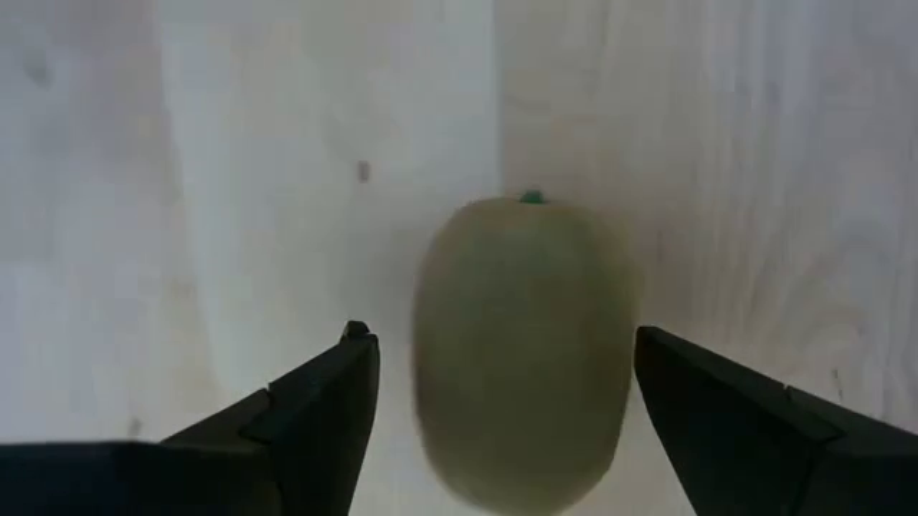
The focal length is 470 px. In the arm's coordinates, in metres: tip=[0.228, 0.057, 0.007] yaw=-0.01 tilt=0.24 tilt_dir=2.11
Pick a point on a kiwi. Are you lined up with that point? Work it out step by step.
Kiwi: at (525, 353)
Going straight down, the gripper lands at: (505, 343)
Gap right in the image: about 0.004 m
Gap up in the image: about 0.002 m
Image right, in the arm's axes = (cos(yaw), sin(yaw)) = (cos(-0.01), sin(-0.01)) = (1.000, -0.010)
Image up, in the arm's axes = (-sin(yaw), cos(yaw)) = (0.010, 1.000)
Move = gap right * image right + gap up * image up = 0.004 * (1.000, -0.010) + 0.002 * (0.010, 1.000) = (0.004, 0.002) m
Target = tip + move = (0.228, 0.057) + (0.004, 0.002) = (0.232, 0.059) m
Length of the move = sqrt(0.004^2 + 0.002^2) = 0.004 m
Lined up (within 0.02 m)? 0.004 < 0.02, so yes
